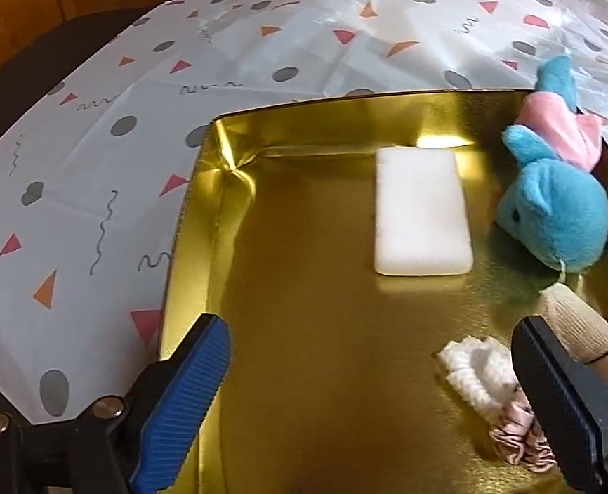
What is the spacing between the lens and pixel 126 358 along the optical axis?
0.250 m

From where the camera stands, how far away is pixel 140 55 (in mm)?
523

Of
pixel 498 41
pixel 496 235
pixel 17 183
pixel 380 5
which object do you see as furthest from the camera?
pixel 380 5

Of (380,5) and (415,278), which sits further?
(380,5)

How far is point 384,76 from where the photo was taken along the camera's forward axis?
15.26 inches

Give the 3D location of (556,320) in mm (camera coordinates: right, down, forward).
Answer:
(123, 39, 185)

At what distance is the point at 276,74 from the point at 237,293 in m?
0.259

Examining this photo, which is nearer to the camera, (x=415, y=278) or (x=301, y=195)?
(x=415, y=278)

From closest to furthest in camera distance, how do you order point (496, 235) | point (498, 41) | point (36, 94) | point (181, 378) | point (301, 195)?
point (181, 378)
point (496, 235)
point (301, 195)
point (498, 41)
point (36, 94)

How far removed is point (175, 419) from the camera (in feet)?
0.277

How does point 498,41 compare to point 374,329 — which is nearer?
point 374,329

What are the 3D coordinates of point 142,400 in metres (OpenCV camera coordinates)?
(-0.034, 0.032, 0.082)

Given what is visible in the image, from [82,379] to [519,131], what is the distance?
1.036 feet

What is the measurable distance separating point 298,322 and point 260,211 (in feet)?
0.312

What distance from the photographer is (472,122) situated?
30.6 centimetres

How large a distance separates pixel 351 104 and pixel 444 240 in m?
0.125

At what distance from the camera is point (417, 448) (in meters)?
0.197

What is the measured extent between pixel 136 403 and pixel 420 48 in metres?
0.425

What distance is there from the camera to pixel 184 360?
0.096 m

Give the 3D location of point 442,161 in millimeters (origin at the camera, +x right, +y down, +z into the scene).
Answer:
(95, -58, 282)

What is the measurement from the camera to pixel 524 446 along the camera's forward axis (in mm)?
161

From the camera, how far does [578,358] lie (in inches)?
6.99

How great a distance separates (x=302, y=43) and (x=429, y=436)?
1.382 ft
